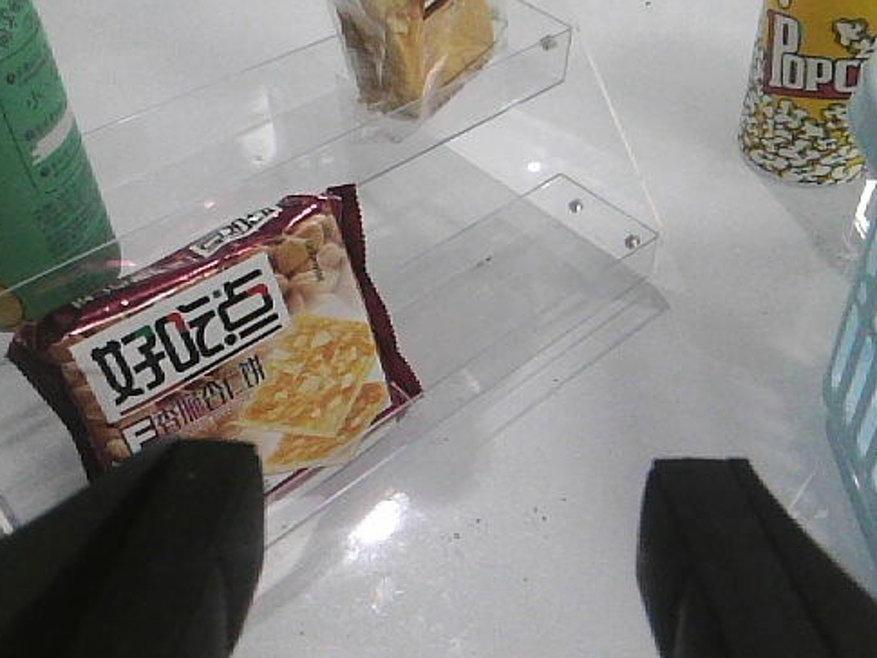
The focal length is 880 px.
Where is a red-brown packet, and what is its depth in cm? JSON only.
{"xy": [254, 337], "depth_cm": 35.5}
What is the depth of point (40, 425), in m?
0.441
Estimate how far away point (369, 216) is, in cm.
55.7
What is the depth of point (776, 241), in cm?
54.1
